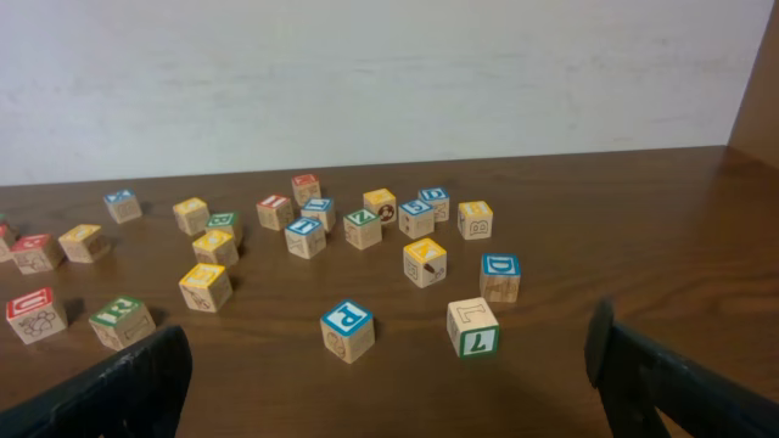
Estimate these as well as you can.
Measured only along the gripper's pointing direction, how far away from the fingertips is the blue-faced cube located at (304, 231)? That'd be 28.9 cm.
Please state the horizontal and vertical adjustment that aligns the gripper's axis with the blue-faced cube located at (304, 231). The gripper should go 8.5 cm to the left and 11.0 cm down.
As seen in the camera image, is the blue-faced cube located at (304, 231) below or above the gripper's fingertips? In the camera image, the blue-faced cube located at (304, 231) is above the gripper's fingertips.
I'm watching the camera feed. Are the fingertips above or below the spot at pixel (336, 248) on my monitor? The fingertips appear below the spot at pixel (336, 248) in the shot.
